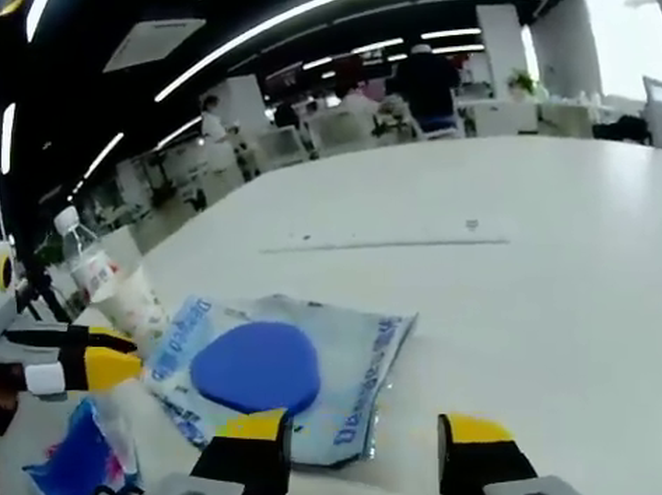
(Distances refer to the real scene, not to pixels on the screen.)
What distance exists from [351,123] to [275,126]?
1016mm

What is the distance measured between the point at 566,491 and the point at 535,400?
91mm

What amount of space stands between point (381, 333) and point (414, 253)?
118mm

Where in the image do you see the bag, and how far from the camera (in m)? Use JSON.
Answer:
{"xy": [360, 350], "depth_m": 0.168}

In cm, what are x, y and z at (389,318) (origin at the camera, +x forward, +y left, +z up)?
(18.1, -3.7, -4.5)

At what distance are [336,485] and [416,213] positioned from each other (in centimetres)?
30.6

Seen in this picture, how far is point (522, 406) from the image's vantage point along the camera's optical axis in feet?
0.360

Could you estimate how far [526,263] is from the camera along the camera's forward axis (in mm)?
205

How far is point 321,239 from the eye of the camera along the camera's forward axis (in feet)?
1.170

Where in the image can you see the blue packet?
[79,463]

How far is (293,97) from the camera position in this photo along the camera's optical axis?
3.120 meters

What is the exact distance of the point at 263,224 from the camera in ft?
1.614

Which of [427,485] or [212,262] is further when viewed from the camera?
[212,262]

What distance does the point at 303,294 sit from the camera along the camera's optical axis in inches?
10.42

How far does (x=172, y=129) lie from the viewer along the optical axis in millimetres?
4821

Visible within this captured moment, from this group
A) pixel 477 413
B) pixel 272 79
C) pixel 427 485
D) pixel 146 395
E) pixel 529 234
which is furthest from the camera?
pixel 272 79

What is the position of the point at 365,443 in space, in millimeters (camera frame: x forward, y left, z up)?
(104, -13, -82)

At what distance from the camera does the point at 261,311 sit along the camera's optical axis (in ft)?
0.772
